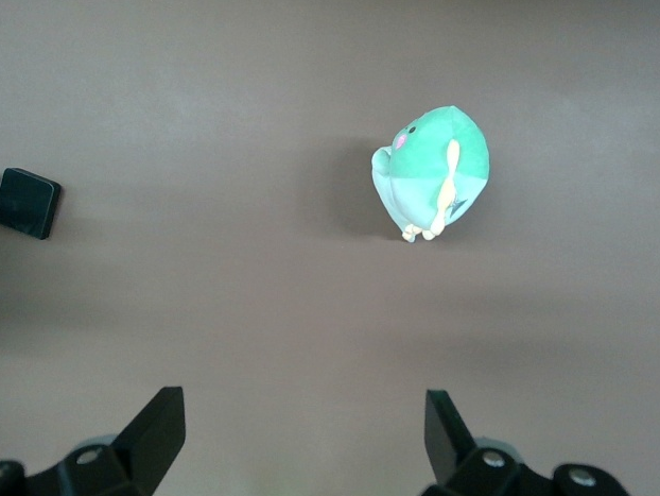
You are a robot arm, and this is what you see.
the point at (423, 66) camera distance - 56 centimeters
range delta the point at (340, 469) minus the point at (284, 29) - 10 centimeters
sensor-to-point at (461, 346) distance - 62 centimeters
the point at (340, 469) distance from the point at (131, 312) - 41 centimeters
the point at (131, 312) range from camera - 62 centimeters
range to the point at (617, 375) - 61 centimeters
